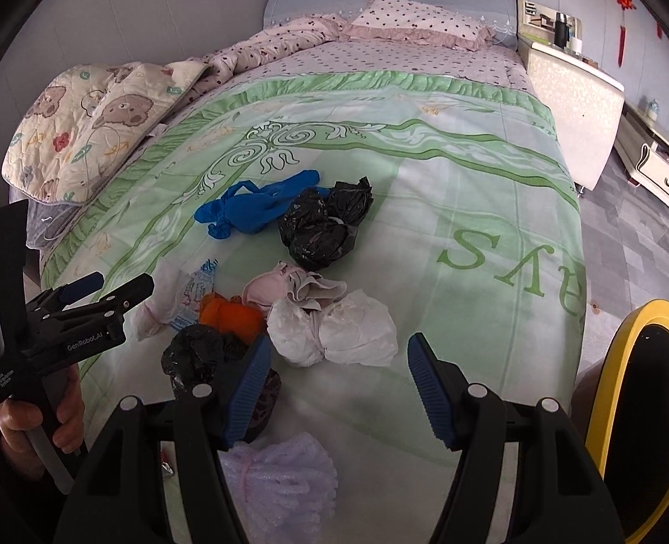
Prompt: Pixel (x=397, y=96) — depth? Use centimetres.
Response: 44

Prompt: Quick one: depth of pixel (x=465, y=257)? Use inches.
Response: 8

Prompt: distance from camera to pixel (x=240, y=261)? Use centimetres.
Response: 26

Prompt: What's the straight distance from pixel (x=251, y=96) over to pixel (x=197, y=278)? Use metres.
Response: 0.67

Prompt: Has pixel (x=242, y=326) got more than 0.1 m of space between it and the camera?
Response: yes

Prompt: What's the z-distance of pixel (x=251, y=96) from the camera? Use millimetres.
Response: 638

